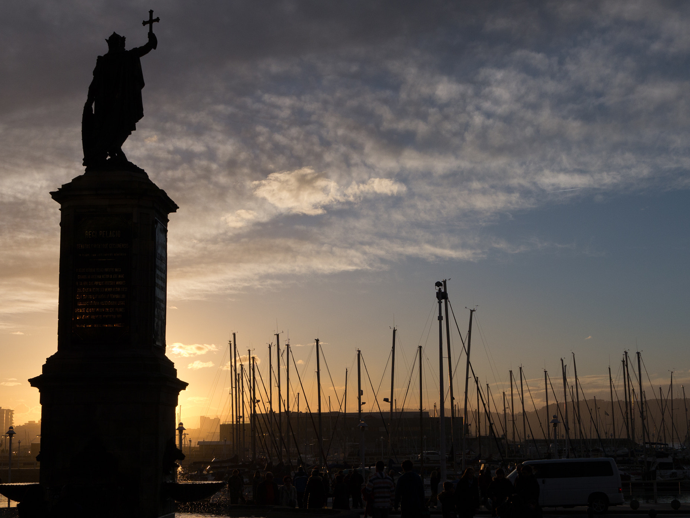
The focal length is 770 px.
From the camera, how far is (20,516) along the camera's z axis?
29.9 ft

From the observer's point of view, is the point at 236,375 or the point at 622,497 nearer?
the point at 622,497

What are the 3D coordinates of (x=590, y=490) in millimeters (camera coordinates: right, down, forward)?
(9315, 8782, 29125)

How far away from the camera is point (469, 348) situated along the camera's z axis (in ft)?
181

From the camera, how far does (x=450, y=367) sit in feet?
163

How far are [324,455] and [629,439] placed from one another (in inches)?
1498

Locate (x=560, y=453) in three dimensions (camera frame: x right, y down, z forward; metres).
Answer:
(22.15, 19.95, 78.76)

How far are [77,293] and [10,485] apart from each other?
331cm

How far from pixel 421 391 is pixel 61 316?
45.7m

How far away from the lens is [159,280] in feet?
46.0

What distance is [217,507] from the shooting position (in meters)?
16.1

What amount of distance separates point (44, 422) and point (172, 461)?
2.19m

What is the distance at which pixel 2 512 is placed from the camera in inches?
591

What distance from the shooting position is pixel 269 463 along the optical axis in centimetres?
4447

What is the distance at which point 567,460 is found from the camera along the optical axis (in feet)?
96.8

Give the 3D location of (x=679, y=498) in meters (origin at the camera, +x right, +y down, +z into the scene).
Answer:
(17.53, 12.58, 40.29)

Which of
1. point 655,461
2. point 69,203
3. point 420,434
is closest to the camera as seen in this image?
point 69,203

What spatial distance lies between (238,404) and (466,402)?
89.2 ft

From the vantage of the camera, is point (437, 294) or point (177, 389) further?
point (437, 294)

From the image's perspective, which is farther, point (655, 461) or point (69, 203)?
point (655, 461)

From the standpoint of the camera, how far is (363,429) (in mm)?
47722

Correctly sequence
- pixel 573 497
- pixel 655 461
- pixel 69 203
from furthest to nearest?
pixel 655 461 → pixel 573 497 → pixel 69 203

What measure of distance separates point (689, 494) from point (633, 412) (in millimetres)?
42318
